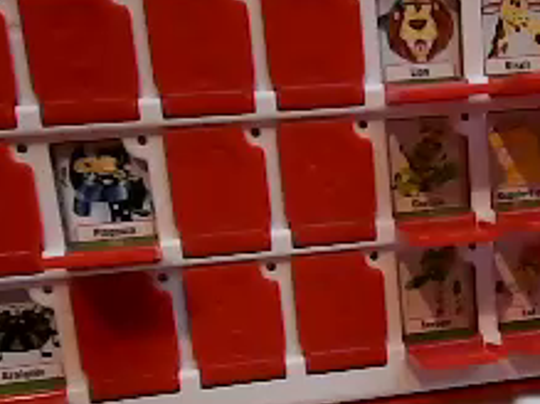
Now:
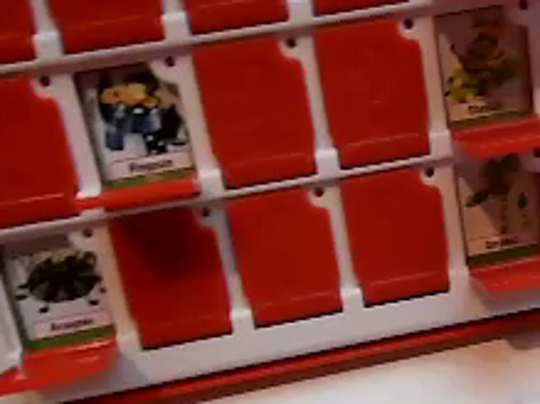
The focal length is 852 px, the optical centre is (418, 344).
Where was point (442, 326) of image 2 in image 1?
[378, 397]
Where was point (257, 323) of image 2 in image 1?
[204, 384]
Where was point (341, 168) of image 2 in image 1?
[294, 247]
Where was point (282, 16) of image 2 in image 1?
[249, 108]
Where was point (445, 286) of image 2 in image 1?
[382, 360]
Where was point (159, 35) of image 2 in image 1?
[133, 116]
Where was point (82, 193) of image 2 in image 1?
[47, 252]
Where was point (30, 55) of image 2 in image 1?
[11, 124]
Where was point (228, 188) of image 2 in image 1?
[186, 257]
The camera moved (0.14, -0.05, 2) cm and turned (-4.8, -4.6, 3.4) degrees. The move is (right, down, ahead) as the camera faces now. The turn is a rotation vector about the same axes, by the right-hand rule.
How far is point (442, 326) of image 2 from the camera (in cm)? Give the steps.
Match in image 1: (378, 397)
Lens distortion: small
With the camera's turn undone = (378, 397) rotated by (4.8, 4.6, -3.4) degrees = (448, 326)
Shift in x = 448 - 442 = 6 px, too small to triangulate
Depth ≈ 24.9 cm
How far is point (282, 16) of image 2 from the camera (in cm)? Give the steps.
Match in image 1: (249, 108)
Lens distortion: small
With the camera's turn undone = (249, 108) rotated by (4.8, 4.6, -3.4) degrees = (300, 42)
Shift in y = 42 - 16 = 26 px
Pixels from centre = 42 - 344 = -302 px
Depth = (focal length * move down - pixels from centre * move ahead) / shift = (852 * (-0.05) - (-302) * 2) / 26 = (-42.6 - (-604)) / 26 = 561.4 / 26 = 21.6 cm
